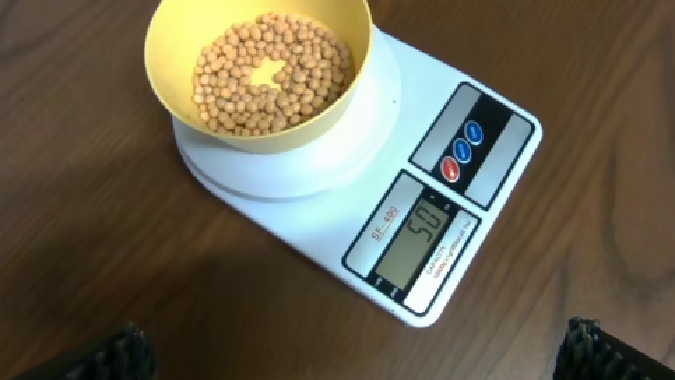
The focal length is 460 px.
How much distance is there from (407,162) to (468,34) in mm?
124

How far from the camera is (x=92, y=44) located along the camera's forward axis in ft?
1.147

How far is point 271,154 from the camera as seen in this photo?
0.252m

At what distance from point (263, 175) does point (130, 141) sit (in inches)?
4.67

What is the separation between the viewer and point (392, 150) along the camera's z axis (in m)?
0.272

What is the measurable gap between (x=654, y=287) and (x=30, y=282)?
1.229ft

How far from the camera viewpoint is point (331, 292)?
267 mm

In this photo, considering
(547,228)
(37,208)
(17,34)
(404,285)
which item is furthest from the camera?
(17,34)

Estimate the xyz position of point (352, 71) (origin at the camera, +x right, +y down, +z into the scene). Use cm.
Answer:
(0.9, -6.9, 26.5)

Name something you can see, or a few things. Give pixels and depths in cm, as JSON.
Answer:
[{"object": "small pale yellow bowl", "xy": [173, 25], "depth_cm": 25.4}, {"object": "white rectangular digital scale", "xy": [315, 224], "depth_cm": 26.0}]

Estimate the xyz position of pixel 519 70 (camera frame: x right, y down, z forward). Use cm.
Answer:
(12.7, -8.4, 31.2)

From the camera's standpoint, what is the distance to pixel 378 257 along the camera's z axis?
0.253 m

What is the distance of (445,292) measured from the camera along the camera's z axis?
9.74 inches

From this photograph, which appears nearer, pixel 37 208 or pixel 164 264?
pixel 164 264

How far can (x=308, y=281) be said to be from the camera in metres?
0.271

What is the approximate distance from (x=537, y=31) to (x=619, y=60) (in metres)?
0.060

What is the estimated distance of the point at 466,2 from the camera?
0.336 meters
